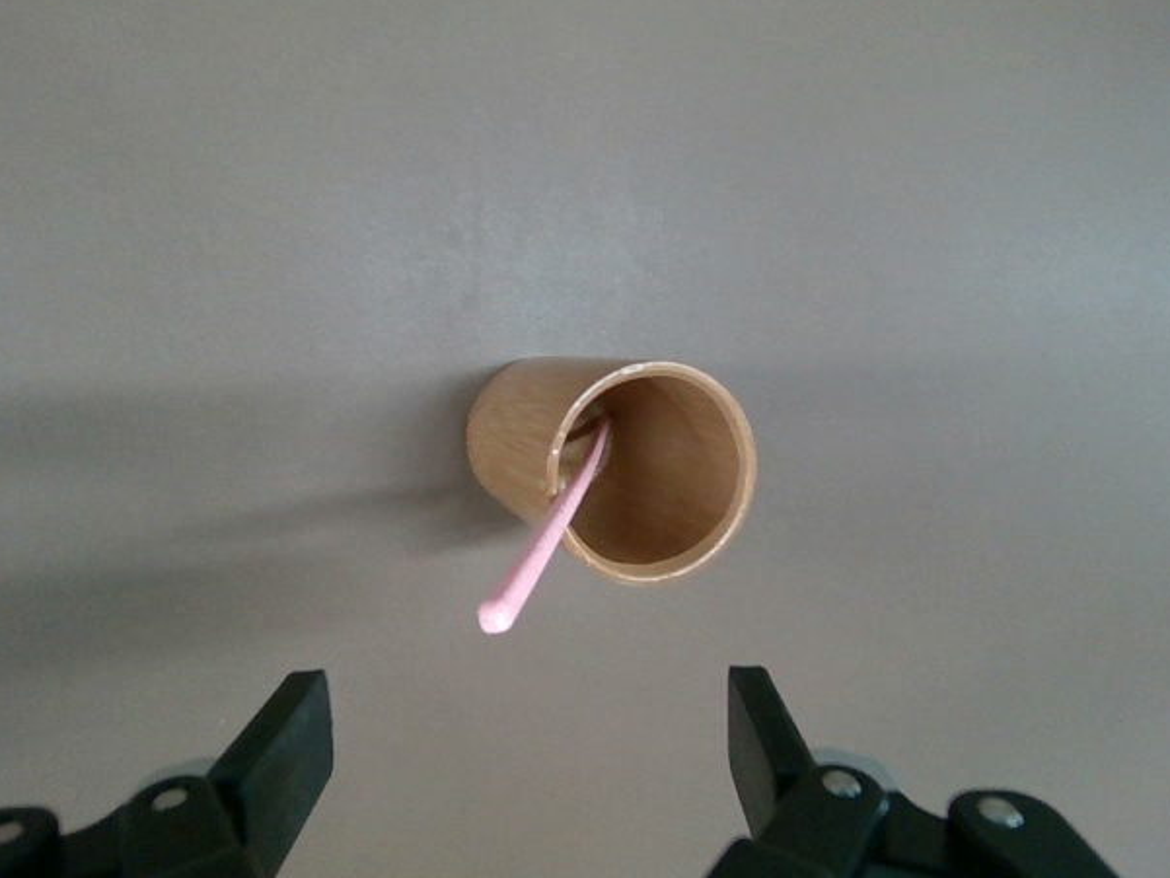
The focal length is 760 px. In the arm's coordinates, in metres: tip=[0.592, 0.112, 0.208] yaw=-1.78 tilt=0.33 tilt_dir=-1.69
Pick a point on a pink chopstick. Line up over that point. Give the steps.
Pink chopstick: at (499, 614)
Going straight down, the gripper lands at: (413, 507)
Offset right in the picture ≈ -0.003 m
Offset up in the picture ≈ 0.012 m, ignoring height (the point only appears below the landing spot because of the viewpoint)
Picture right, in the arm's axes = (cos(yaw), sin(yaw)) = (cos(-1.78), sin(-1.78)) = (-0.208, -0.978)
Picture up, in the arm's axes = (-sin(yaw), cos(yaw)) = (0.978, -0.208)
Move = offset right * picture right + offset up * picture up = -0.003 * (-0.208, -0.978) + 0.012 * (0.978, -0.208) = (0.012, 0.000) m
Target = tip + move = (0.592, 0.112) + (0.012, 0.000) = (0.604, 0.112) m
Length of the move = sqrt(0.012^2 + 0.000^2) = 0.012 m
Lined up before moving (within 0.02 m)? 0.012 < 0.02, so yes
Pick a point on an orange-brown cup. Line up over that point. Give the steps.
Orange-brown cup: at (666, 503)
Going straight down, the gripper lands at: (413, 507)
Offset right in the picture ≈ 0.095 m
Offset up in the picture ≈ 0.008 m
Picture right, in the arm's axes = (cos(yaw), sin(yaw)) = (cos(-1.78), sin(-1.78)) = (-0.208, -0.978)
Picture up, in the arm's axes = (-sin(yaw), cos(yaw)) = (0.978, -0.208)
Move = offset right * picture right + offset up * picture up = 0.095 * (-0.208, -0.978) + 0.008 * (0.978, -0.208) = (-0.012, -0.095) m
Target = tip + move = (0.592, 0.112) + (-0.012, -0.095) = (0.580, 0.017) m
Length of the move = sqrt((-0.012)^2 + (-0.095)^2) = 0.096 m
Lined up before moving (within 0.02 m)? 0.096 >= 0.02, so no
